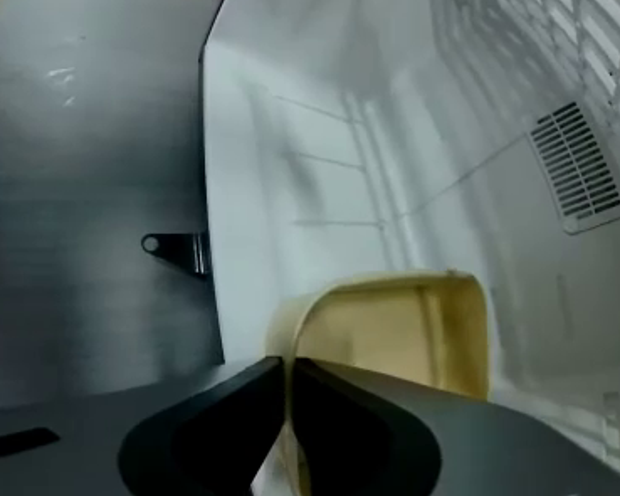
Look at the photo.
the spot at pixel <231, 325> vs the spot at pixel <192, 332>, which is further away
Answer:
The spot at pixel <192, 332>
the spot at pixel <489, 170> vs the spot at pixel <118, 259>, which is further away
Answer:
The spot at pixel <489, 170>
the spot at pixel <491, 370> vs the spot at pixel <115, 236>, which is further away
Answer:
The spot at pixel <491, 370>
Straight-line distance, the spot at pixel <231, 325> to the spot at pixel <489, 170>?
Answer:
0.252 meters
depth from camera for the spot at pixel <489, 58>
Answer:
0.177 meters
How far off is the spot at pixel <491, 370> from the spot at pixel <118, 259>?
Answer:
0.340 meters
